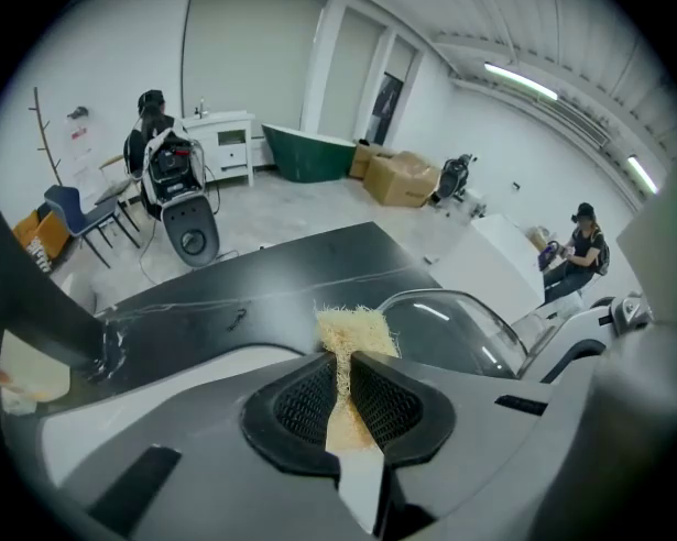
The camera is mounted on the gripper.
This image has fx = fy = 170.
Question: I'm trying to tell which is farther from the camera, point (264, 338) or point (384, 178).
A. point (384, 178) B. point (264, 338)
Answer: A.

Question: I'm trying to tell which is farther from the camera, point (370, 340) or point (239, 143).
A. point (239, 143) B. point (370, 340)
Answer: A.

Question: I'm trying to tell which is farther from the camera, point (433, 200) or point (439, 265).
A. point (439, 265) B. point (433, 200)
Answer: B.

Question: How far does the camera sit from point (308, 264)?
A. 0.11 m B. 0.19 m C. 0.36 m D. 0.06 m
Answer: B.

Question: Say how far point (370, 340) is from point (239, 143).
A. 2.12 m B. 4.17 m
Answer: A.

